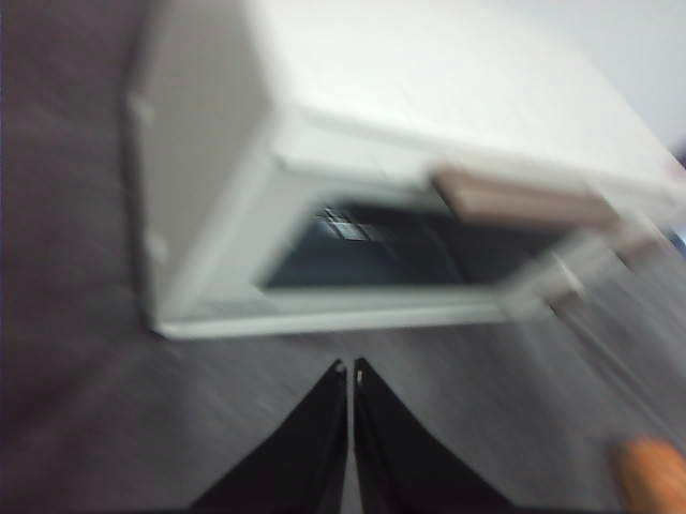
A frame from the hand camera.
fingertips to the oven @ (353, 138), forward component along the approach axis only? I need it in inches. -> About 3.6 in along the axis.
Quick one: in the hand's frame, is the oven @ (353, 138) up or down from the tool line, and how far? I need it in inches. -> It's 1.9 in up.
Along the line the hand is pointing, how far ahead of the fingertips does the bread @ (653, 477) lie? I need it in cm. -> Roughly 22.6 cm.
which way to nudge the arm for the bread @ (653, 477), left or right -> The bread @ (653, 477)? right.
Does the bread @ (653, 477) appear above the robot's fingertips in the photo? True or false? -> False.
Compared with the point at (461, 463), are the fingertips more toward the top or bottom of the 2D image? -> The fingertips are closer to the top edge than the point at (461, 463).
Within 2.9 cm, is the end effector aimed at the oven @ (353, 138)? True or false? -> False
